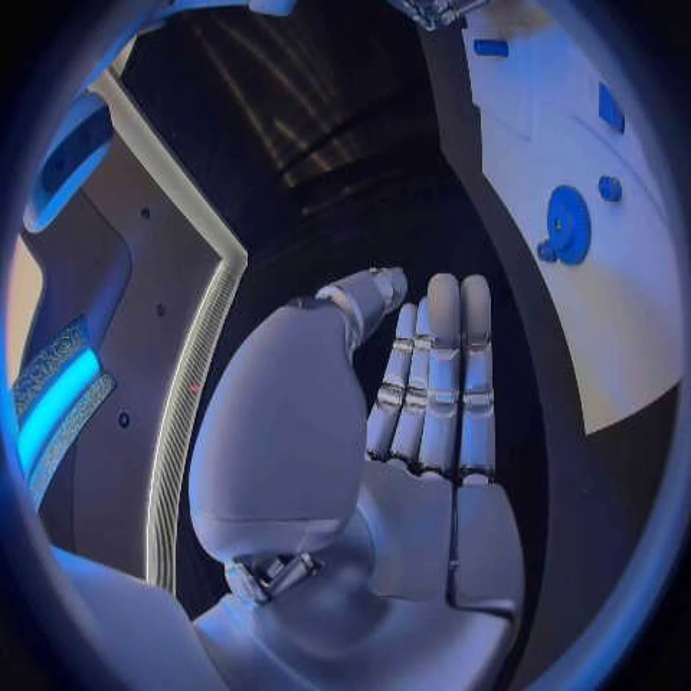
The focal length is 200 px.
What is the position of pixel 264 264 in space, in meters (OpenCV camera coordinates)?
(-0.648, -0.504, 1.379)

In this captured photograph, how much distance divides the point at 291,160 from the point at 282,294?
0.768 metres

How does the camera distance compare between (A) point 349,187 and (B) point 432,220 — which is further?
(A) point 349,187

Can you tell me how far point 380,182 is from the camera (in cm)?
106.1

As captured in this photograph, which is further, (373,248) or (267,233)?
(267,233)

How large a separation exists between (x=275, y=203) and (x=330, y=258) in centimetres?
75.9

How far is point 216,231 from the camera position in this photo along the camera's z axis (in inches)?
53.09

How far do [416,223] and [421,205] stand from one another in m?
0.122

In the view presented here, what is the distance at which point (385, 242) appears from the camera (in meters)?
0.861

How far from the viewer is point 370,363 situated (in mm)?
627

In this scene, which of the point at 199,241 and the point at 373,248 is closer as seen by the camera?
the point at 373,248

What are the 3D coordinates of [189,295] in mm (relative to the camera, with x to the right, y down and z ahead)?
(-1202, -301, 1170)

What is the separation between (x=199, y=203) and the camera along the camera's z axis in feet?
3.910

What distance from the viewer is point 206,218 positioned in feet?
4.132

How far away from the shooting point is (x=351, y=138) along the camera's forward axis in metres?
0.923

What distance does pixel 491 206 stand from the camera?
27.2 centimetres

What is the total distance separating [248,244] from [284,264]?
73.1 centimetres

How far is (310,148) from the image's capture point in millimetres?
999

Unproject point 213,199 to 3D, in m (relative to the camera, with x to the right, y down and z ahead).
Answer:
(-1.184, -1.033, 1.295)

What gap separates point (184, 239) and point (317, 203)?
3.503ft

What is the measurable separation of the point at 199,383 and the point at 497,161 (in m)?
1.711
